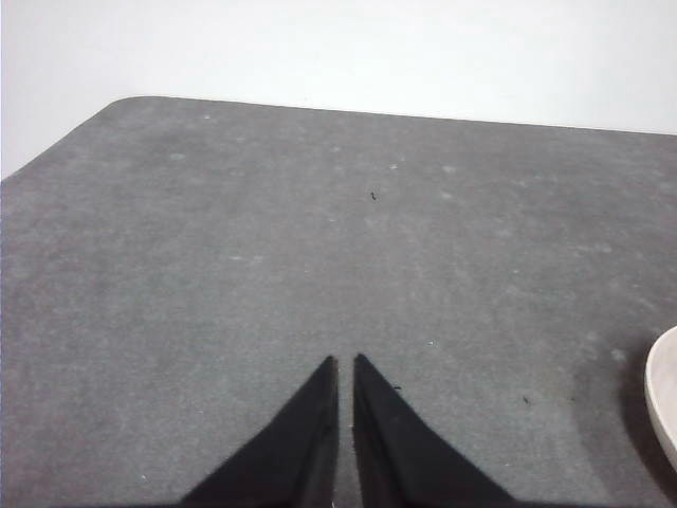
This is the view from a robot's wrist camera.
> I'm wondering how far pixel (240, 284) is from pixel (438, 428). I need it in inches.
6.7 inches.
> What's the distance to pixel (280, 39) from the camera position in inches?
25.6 inches.
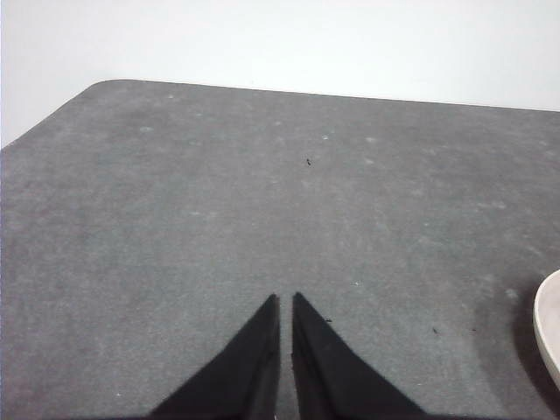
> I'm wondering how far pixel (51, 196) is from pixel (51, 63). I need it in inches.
16.1 inches.
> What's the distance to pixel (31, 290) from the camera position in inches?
11.1 inches.
